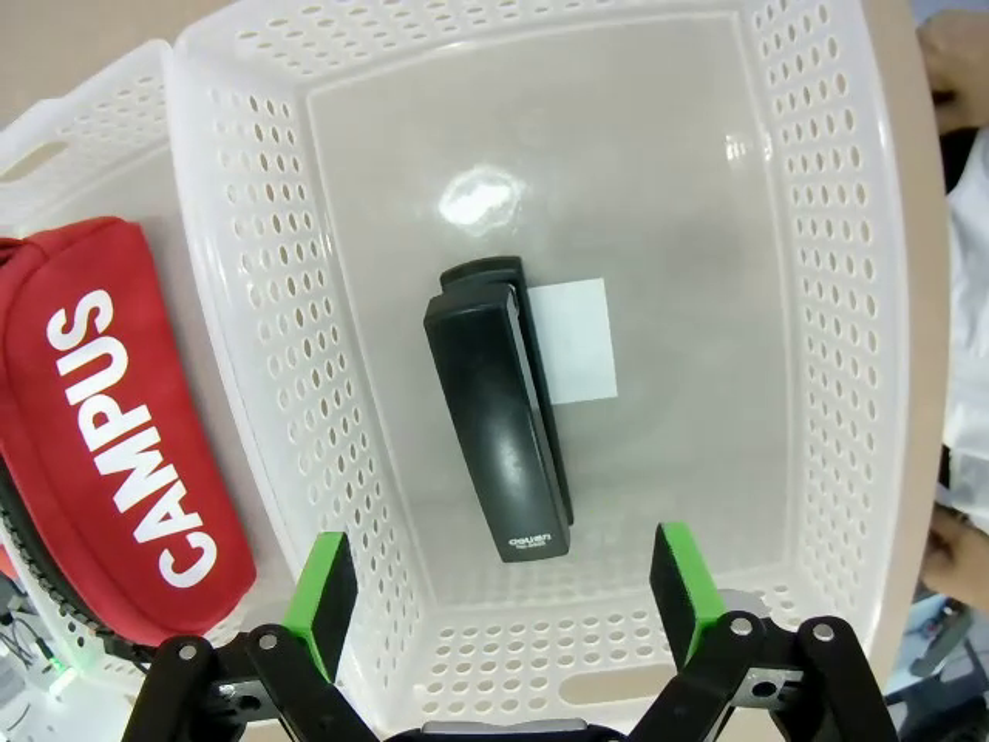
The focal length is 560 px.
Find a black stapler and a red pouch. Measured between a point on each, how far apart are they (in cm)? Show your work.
Black stapler: at (498, 432), depth ≈ 19.0 cm
Red pouch: at (116, 450), depth ≈ 21.3 cm
Difference across the image ≈ 17.3 cm
Depth difference = 21.3 - 19.0 = 2.3 cm
Total distance = √(difference across the image² + depth difference²) = √(17.3² + 2.3²) = 17.5 cm
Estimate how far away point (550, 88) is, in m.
0.199
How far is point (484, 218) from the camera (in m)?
0.217
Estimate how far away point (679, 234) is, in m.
0.210
